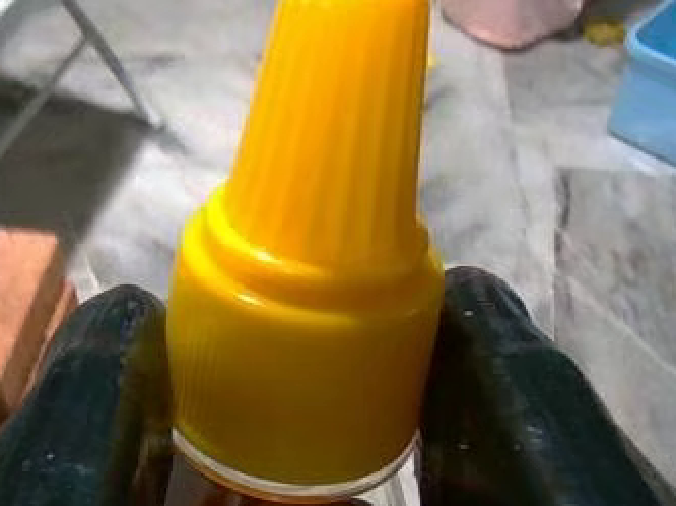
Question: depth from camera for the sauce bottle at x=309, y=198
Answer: In this image, the depth of the sauce bottle at x=309, y=198 is roughly 0.071 meters.

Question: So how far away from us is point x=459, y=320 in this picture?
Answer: The distance from the camera to point x=459, y=320 is 0.085 meters.

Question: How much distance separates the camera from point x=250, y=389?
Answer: In camera coordinates, point x=250, y=389 has a depth of 0.078 meters.

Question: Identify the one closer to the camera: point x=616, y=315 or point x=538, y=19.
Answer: Comparing how far point x=616, y=315 and point x=538, y=19 are from the camera, the nearer is point x=616, y=315.

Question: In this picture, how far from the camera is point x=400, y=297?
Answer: In camera coordinates, point x=400, y=297 has a depth of 0.076 meters.

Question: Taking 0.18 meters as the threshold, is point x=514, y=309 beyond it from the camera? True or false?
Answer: false

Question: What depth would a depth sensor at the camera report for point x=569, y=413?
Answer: The distance from the camera to point x=569, y=413 comes out to 0.070 meters.

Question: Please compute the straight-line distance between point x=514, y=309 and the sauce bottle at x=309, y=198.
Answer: The direct distance between point x=514, y=309 and the sauce bottle at x=309, y=198 works out to 0.028 meters.

